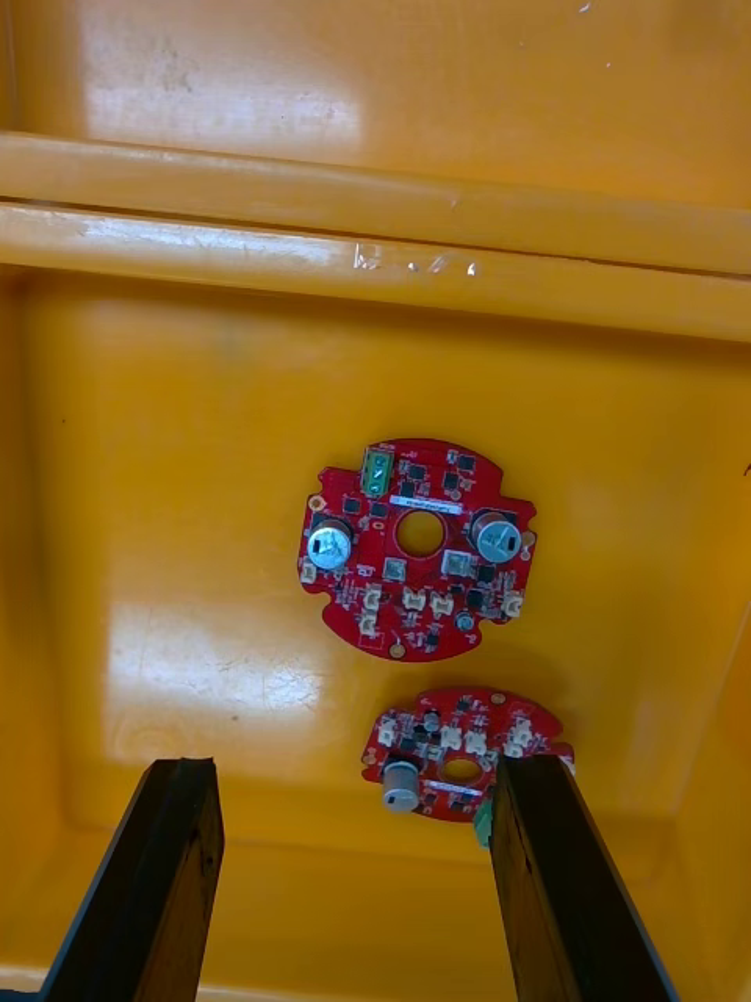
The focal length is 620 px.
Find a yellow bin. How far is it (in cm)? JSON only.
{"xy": [199, 266], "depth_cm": 16.0}
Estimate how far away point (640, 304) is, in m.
0.16
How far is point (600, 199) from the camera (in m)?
0.15
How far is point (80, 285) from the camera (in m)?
0.22
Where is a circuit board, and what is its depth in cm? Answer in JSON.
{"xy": [351, 540], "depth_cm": 23.9}
